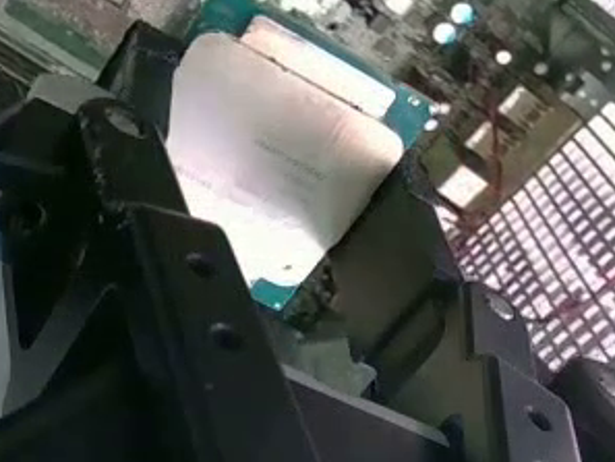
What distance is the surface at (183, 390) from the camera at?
3 in or so.

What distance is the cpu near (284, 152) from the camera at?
6 in or so.

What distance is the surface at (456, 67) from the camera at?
13 in or so.

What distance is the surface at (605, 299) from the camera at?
10 in or so.

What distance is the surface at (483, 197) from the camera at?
13 in or so.

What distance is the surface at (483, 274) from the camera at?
12 in or so.

